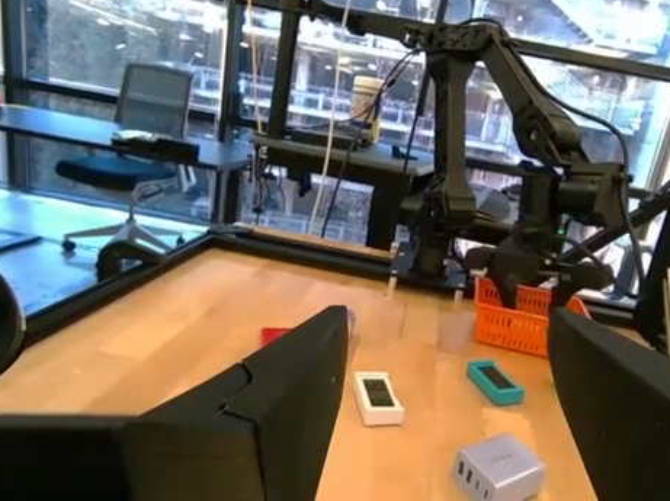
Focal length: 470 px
To find the digital display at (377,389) in the image after spotting the blue block at (506,397), should I look right or left? Answer: left
If the arm slides the blue block at (506,397) to the right in the image, does that move it toward or away from the digital display? Answer: away from
